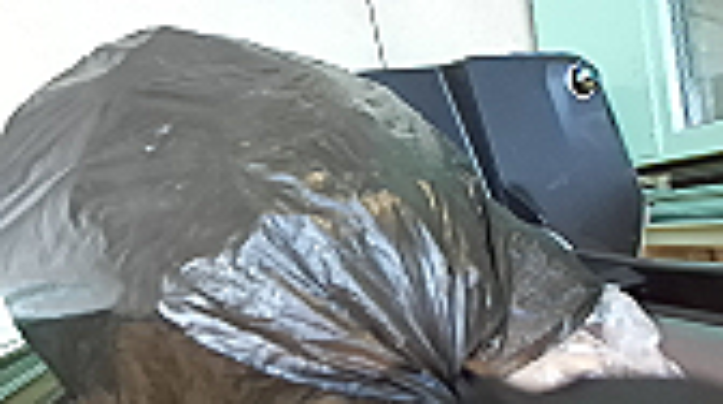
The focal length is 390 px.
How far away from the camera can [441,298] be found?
137 millimetres

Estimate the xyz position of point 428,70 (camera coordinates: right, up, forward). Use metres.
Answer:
(0.094, 0.186, 0.551)

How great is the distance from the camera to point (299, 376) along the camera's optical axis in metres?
0.115

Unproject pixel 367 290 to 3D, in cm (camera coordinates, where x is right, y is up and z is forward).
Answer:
(0.2, -2.7, 11.9)

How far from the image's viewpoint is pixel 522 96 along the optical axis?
56.4cm

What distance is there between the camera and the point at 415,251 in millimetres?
126

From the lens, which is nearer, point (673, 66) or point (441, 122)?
point (441, 122)

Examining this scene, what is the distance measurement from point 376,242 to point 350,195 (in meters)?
0.026

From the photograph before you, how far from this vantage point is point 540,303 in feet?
0.434

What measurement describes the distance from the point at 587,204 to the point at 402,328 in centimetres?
54.3

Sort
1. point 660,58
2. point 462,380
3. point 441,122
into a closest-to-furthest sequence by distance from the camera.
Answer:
point 462,380 → point 441,122 → point 660,58

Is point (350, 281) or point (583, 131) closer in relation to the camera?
point (350, 281)

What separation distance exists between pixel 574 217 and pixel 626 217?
0.095 m

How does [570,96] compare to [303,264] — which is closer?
[303,264]

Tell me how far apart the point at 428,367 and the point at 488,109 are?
0.493m

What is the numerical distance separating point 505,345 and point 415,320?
0.104 ft

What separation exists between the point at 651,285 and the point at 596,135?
16.49 inches

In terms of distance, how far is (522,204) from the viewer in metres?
0.536

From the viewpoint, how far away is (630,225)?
1.895 ft

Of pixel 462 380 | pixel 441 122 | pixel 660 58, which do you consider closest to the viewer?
pixel 462 380

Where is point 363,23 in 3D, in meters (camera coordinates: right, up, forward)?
(0.005, 0.372, 0.812)

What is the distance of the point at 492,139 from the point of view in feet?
1.770

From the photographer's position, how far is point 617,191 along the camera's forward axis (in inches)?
22.91
